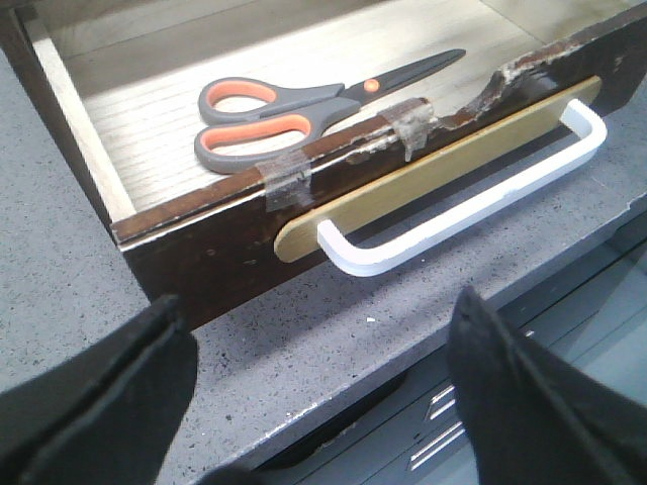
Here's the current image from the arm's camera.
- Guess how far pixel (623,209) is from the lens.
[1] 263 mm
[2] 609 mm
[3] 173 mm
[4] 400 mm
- 4
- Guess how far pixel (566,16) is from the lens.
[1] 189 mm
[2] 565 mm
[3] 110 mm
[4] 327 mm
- 4
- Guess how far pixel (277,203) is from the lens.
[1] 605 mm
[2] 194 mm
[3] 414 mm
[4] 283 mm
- 2
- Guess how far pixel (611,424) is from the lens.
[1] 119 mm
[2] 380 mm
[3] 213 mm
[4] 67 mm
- 4
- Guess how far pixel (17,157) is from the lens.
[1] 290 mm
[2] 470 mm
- 2
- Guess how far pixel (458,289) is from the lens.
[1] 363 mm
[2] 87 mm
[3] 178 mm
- 1
